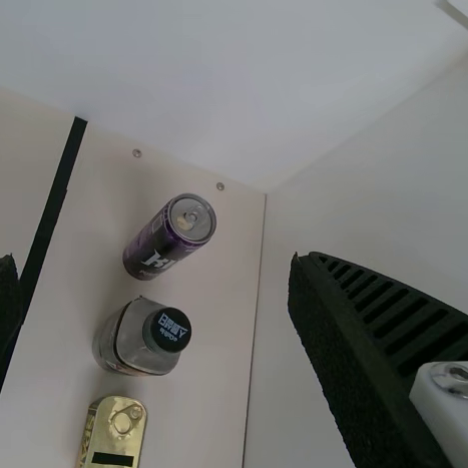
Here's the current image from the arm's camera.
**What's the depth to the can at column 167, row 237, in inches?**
15.5

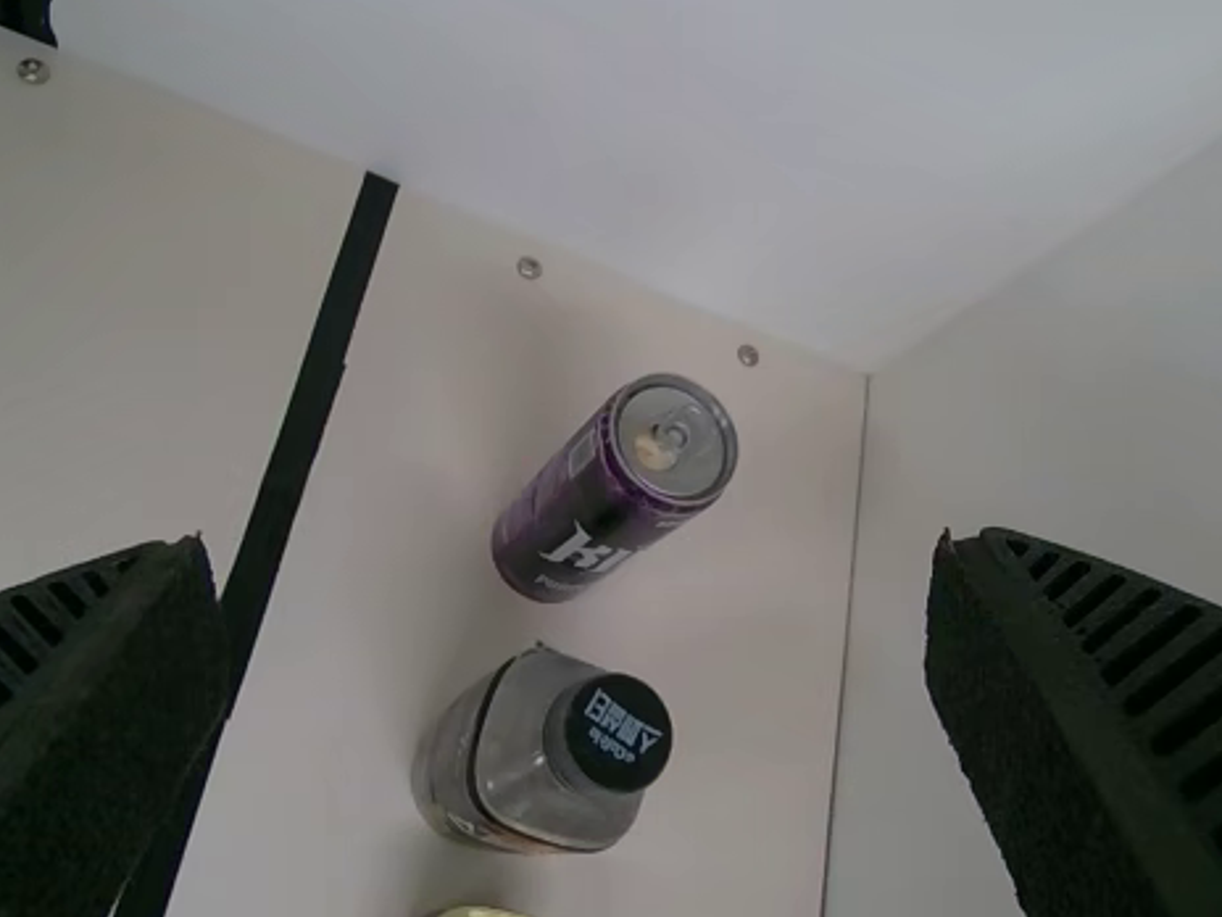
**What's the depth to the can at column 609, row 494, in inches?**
15.6

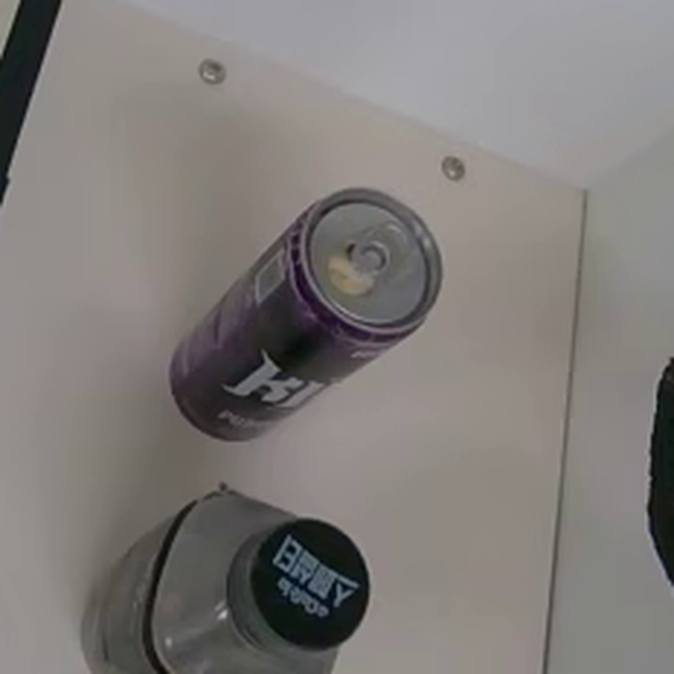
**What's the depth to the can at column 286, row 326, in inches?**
15.8

